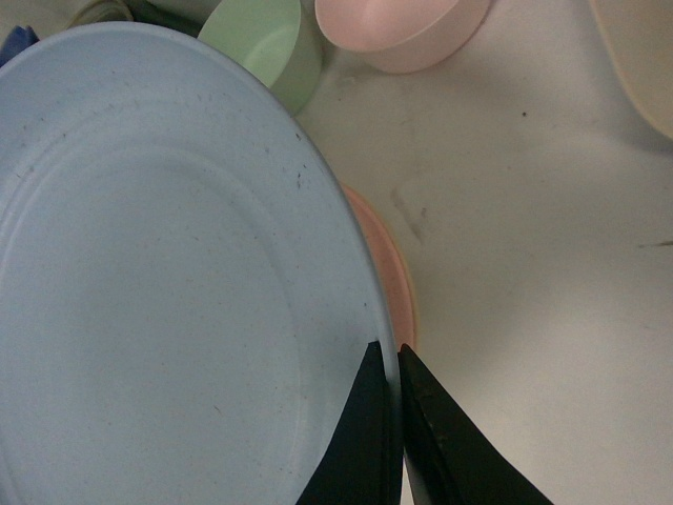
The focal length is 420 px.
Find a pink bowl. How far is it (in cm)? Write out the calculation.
Position in the image: (414, 47)
Endpoints: (325, 36), (469, 36)
Size in the image = 469 - 325 = 144 px
Real size ≈ 9.3 cm
Depth = focal length * real size / size in the image = 420 * 9.3 / 144 = 27.1 cm
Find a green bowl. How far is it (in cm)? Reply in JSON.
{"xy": [269, 37], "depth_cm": 34.9}
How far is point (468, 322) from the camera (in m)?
0.23
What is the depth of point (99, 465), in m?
0.15
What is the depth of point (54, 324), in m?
0.16
